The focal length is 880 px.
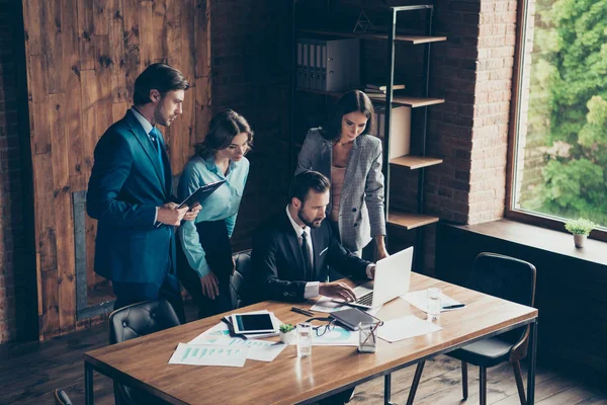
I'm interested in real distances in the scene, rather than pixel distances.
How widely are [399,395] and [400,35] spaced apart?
2440mm

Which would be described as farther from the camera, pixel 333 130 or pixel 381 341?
pixel 333 130

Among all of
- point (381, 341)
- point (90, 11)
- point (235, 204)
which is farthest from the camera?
point (90, 11)

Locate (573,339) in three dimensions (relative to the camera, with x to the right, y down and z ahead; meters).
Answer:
(1.72, 0.87, 5.61)

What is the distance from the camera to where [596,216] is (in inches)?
229

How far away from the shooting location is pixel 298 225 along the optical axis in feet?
14.9

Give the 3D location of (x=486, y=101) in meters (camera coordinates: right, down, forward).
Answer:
(1.24, -0.68, 5.99)

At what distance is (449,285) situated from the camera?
472cm

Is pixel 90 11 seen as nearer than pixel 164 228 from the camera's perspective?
No

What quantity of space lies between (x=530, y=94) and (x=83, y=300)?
341cm

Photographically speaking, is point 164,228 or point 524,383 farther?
point 524,383

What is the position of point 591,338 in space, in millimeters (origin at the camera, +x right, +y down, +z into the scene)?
(1800, 851, 5508)

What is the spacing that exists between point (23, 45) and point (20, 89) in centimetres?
30

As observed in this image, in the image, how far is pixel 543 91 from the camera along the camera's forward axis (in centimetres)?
601

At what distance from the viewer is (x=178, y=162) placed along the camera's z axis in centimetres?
640

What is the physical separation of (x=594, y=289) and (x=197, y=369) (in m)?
2.88

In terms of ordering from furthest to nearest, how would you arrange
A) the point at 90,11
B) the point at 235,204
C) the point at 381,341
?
the point at 90,11
the point at 235,204
the point at 381,341

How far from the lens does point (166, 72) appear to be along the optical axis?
437 cm

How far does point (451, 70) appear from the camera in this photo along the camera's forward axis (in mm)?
6016

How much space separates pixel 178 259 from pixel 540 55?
293 cm

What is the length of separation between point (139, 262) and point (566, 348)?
113 inches

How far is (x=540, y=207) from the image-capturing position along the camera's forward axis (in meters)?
6.11

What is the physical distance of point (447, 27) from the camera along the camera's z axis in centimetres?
598
